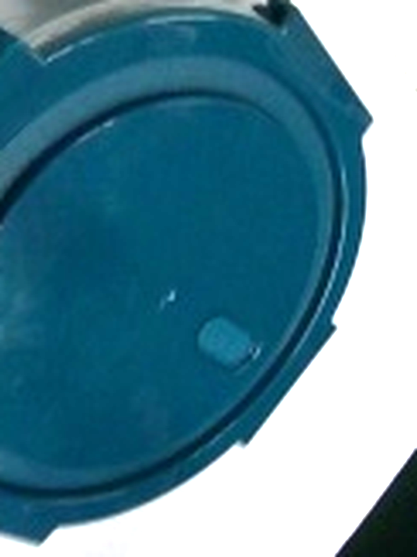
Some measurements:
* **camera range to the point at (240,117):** 7 inches
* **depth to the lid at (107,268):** 7 inches
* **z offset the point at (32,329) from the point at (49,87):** 1 inch
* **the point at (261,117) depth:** 7 inches
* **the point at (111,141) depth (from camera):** 6 inches
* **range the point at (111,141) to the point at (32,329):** 2 inches
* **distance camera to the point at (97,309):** 7 inches
